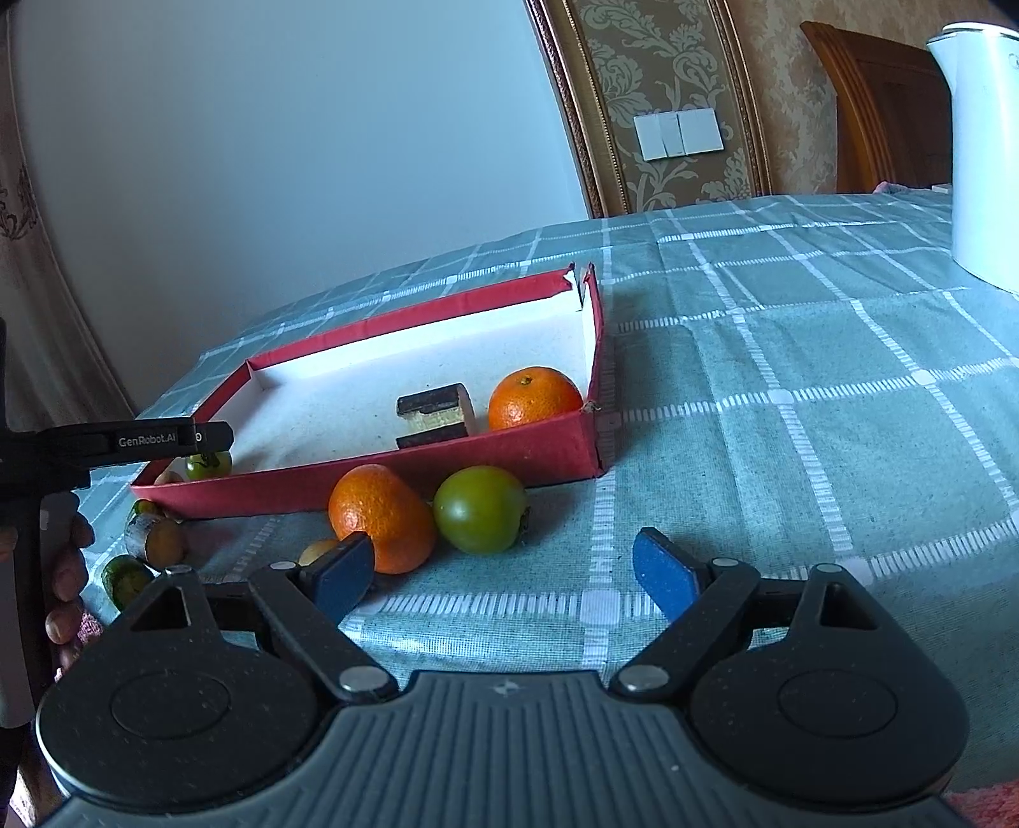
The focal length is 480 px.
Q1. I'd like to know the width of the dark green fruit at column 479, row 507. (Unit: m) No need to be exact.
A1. 0.03 m or so.

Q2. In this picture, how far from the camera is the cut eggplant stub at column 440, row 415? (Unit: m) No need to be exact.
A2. Around 0.23 m.

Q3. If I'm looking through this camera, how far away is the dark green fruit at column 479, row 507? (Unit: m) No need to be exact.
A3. Somewhere near 0.17 m.

